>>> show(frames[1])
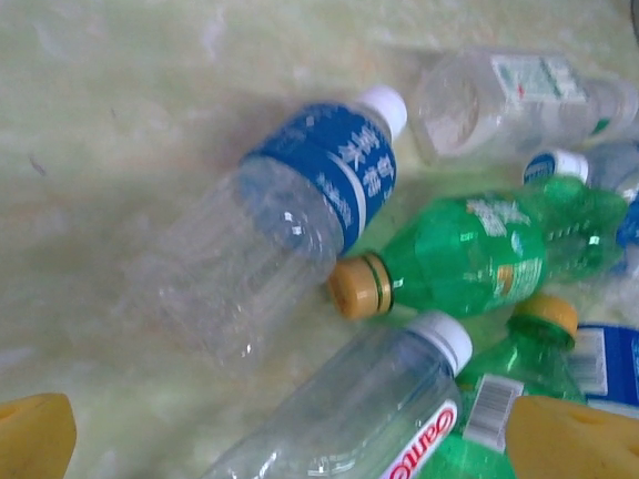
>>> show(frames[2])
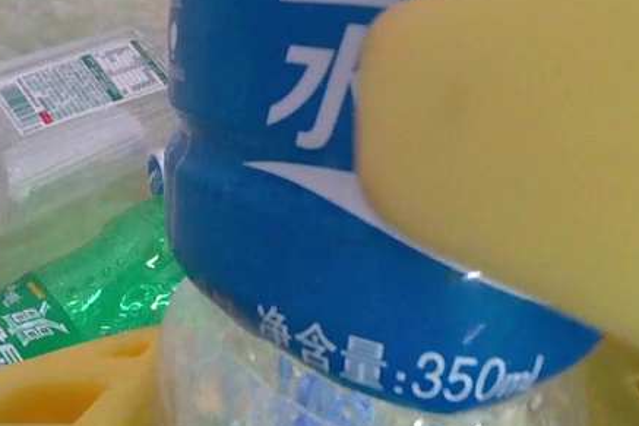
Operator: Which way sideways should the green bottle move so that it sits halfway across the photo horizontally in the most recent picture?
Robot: right
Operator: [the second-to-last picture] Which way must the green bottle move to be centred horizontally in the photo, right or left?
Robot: left
